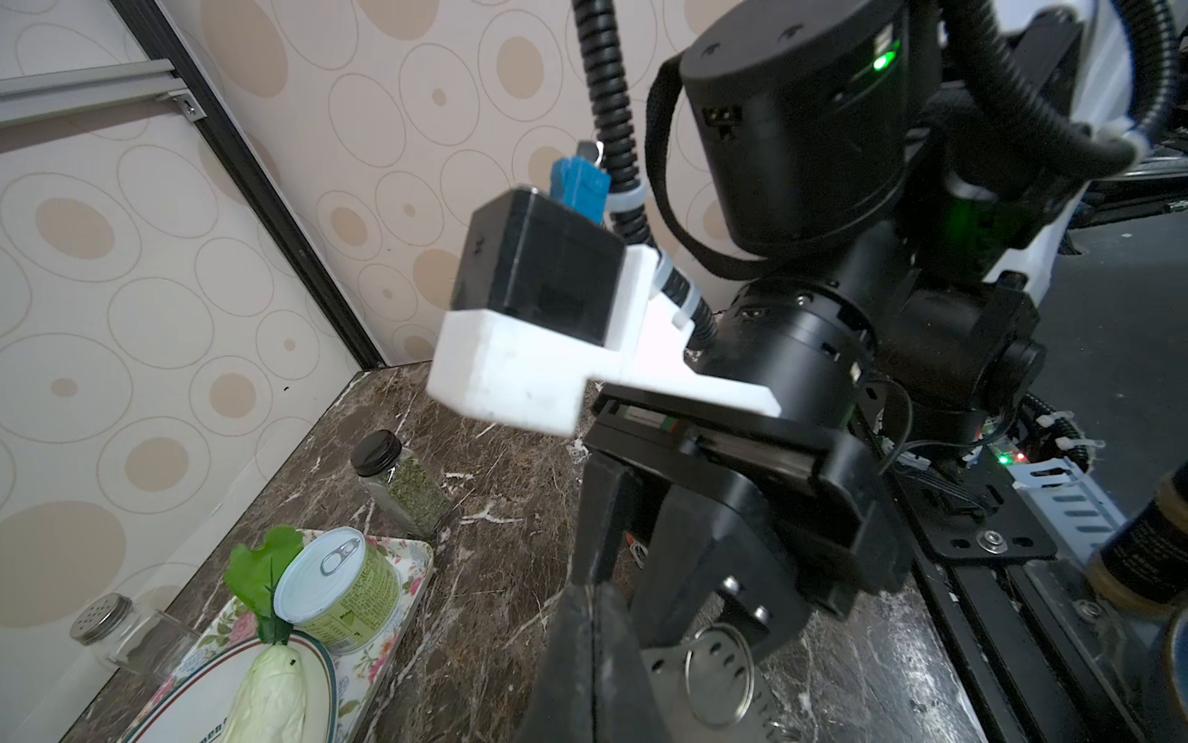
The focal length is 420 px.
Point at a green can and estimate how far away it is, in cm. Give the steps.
Pixel: (336, 597)
Edges: (298, 555), (380, 629)
Apparent size = √((380 − 298)² + (629 − 555)²) = 110 px
Physical size ≈ 9.2 cm
Distance = focal length × physical size / apparent size = 420 × 9.2 / 110 = 35.1 cm
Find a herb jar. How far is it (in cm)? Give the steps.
Pixel: (406, 493)
Edges: (361, 440), (437, 526)
Apparent size = √((437 − 361)² + (526 − 440)²) = 115 px
Physical size ≈ 11.0 cm
Distance = focal length × physical size / apparent size = 420 × 11.0 / 115 = 40.2 cm
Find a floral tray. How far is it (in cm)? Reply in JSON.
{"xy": [361, 667], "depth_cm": 33.7}
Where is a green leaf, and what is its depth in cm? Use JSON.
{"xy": [257, 566], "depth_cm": 33.1}
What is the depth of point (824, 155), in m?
0.11
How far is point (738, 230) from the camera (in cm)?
14.6
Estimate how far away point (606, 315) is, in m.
0.10
